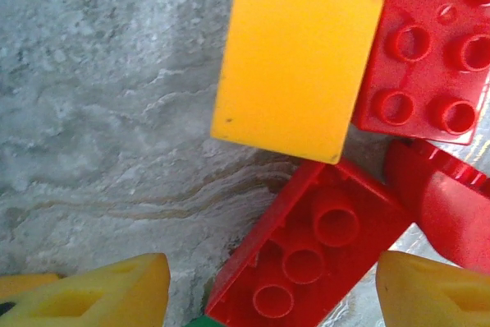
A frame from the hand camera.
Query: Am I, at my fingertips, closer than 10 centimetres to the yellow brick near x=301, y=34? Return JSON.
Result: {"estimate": true}
